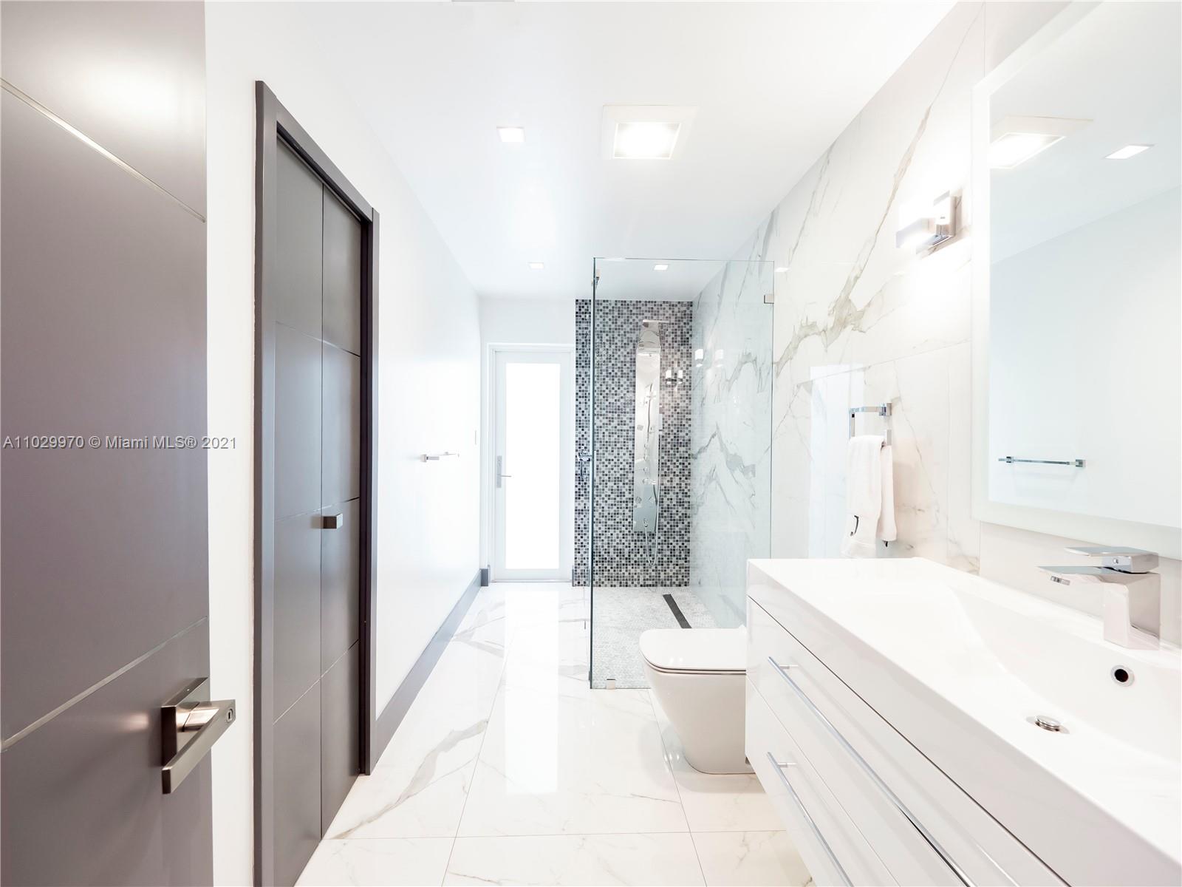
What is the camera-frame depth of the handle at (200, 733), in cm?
53.4
